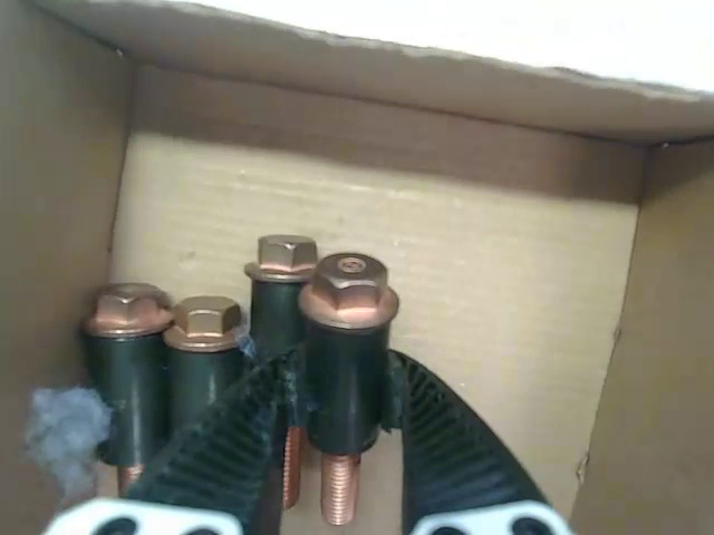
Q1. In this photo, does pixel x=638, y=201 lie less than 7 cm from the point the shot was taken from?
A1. No

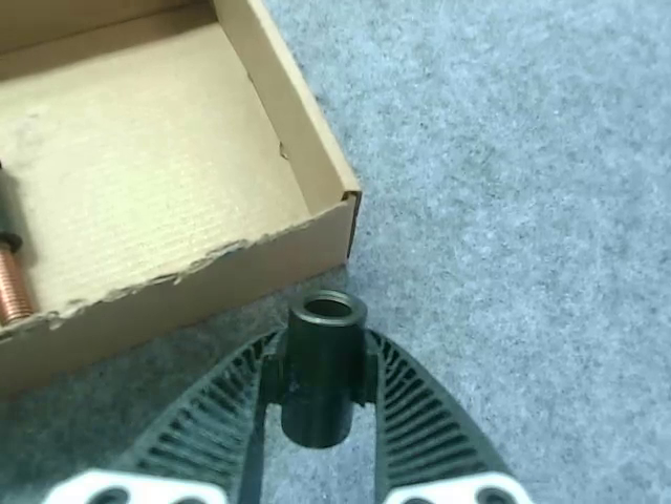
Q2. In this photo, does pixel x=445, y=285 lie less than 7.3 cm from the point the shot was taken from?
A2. No

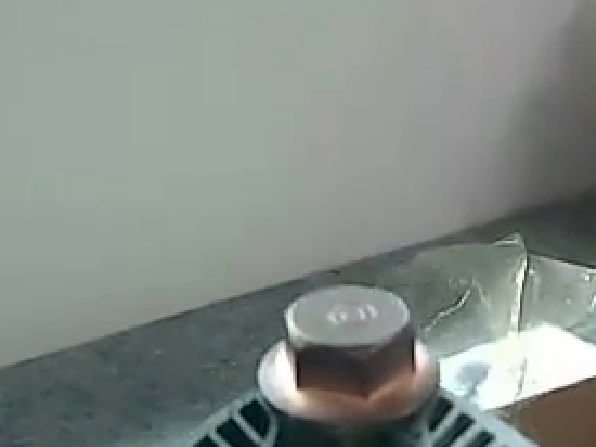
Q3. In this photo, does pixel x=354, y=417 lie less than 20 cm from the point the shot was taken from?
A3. Yes

